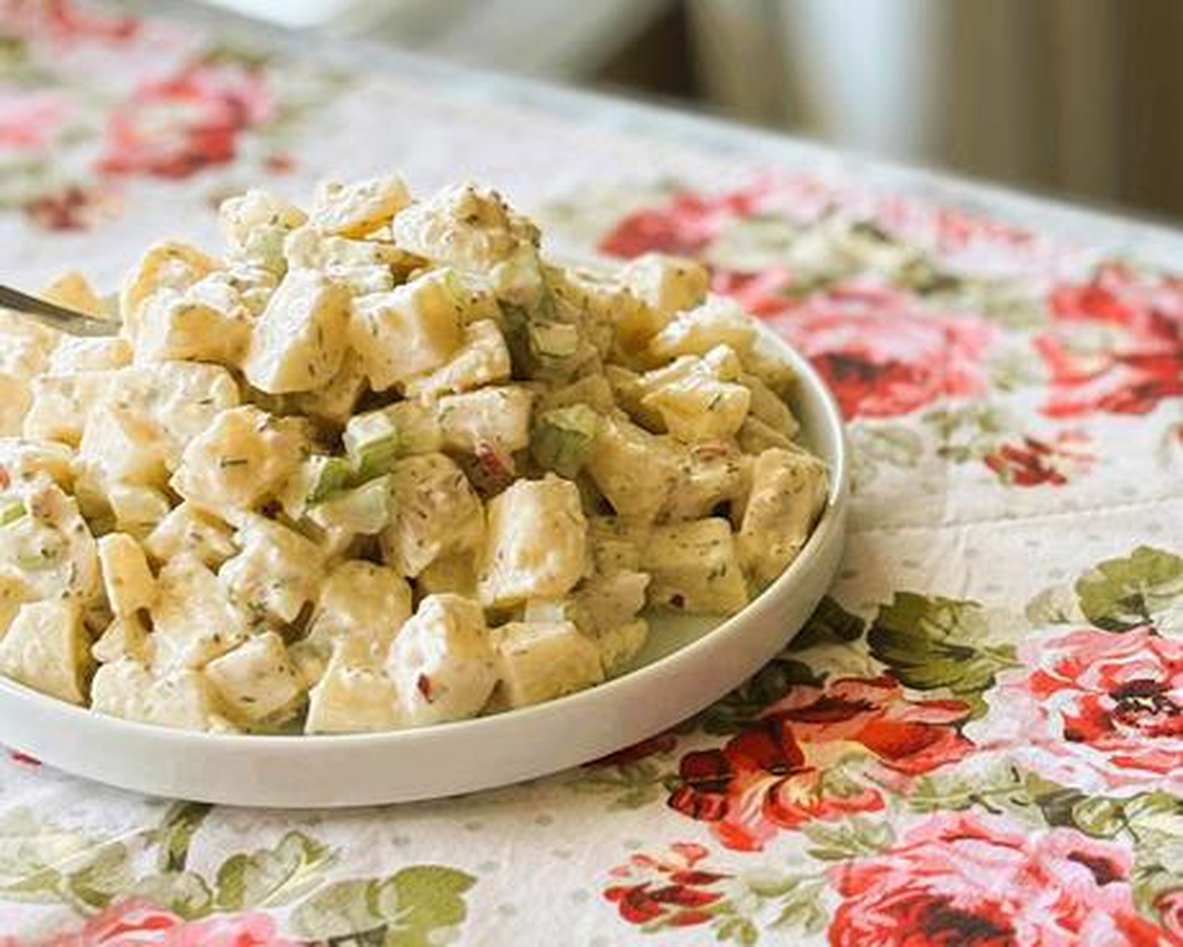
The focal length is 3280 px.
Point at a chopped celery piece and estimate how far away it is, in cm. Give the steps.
Position in the image: (356, 508)
Edge pixels: (312, 521), (389, 497)
Span in the image = sqrt((389 - 312)^2 + (521 - 497)^2) = 81 px
Actual span ≈ 1.6 cm
Depth = focal length * actual span / span in the image = 3280 * 1.6 / 81 = 64.8 cm
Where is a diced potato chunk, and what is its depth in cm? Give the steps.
Position in the image: (780, 510)
Edge pixels: (757, 580), (801, 451)
Span in the image = sqrt((801 - 757)^2 + (580 - 451)^2) = 136 px
Actual span ≈ 2.9 cm
Depth = focal length * actual span / span in the image = 3280 * 2.9 / 136 = 69.9 cm
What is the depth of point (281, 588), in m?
0.66
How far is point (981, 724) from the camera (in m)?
0.69
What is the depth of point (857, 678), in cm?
70.8
